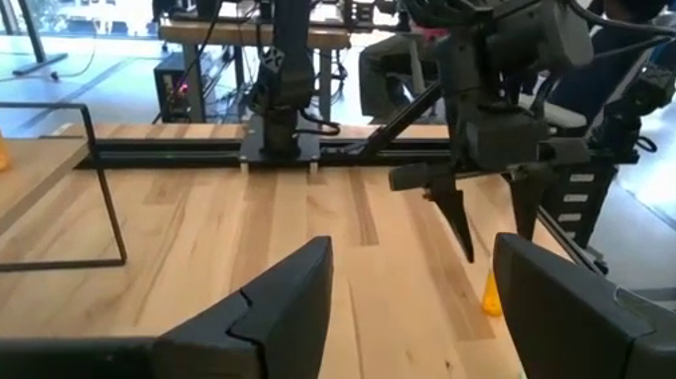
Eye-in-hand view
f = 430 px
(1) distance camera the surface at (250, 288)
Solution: 7.7 cm
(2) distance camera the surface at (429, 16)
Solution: 38.3 cm
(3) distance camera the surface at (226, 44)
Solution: 190.0 cm
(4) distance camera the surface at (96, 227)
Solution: 55.0 cm
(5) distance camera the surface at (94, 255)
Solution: 50.4 cm
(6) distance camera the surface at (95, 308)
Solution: 43.4 cm
